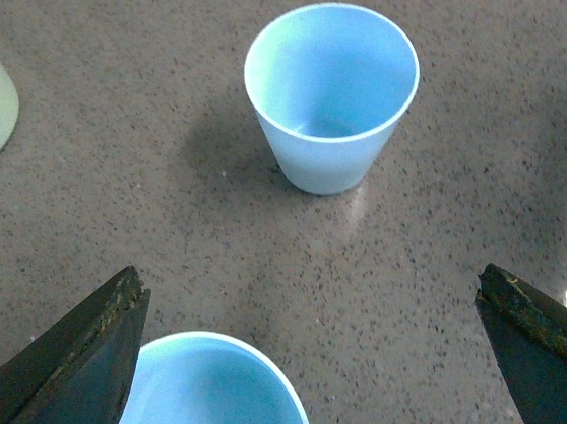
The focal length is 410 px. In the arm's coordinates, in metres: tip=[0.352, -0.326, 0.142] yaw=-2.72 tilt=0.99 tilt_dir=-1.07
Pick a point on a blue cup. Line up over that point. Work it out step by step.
Blue cup: at (332, 69)
Going straight down, the gripper lands at: (305, 331)
Gap right in the image ≈ 0.019 m
Gap up in the image ≈ 0.127 m
Image right, in the arm's axes = (cos(yaw), sin(yaw)) = (cos(-2.72), sin(-2.72)) = (-0.912, -0.409)
Image up, in the arm's axes = (-sin(yaw), cos(yaw)) = (0.409, -0.912)
Move = gap right · image right + gap up · image up = 0.019 · (-0.912, -0.409) + 0.127 · (0.409, -0.912) = (0.035, -0.124) m
New position = tip + move = (0.352, -0.326) + (0.035, -0.124) = (0.387, -0.450) m
Length of the move = √(0.035² + (-0.124)²) = 0.129 m
Lined up already (within 0.02 m)? 0.129 ≥ 0.02, so no
